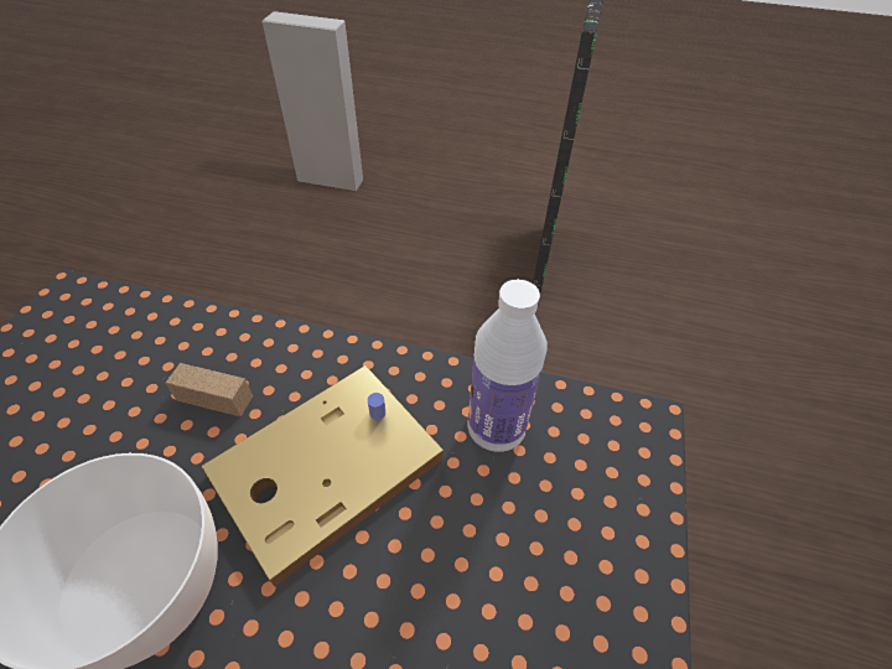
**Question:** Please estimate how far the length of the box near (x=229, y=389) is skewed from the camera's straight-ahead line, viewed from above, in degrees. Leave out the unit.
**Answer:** 76

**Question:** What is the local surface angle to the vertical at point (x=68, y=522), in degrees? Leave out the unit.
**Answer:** 13

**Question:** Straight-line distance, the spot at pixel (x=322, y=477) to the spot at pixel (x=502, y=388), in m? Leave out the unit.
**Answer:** 0.187

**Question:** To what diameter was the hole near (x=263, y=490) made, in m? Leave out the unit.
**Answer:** 0.024

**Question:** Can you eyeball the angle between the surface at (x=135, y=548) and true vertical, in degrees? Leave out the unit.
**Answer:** 90

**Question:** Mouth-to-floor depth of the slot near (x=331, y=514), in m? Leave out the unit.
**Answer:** 0.010

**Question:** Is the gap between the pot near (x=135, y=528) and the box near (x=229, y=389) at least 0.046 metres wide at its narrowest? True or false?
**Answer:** True

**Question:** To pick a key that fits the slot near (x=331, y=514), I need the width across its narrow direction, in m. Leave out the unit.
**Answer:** 0.009

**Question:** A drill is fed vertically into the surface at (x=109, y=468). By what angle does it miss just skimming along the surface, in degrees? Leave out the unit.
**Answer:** 3

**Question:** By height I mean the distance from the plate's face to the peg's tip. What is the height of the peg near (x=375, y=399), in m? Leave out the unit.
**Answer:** 0.024

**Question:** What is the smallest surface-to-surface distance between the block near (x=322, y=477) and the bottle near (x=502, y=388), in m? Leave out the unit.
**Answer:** 0.038

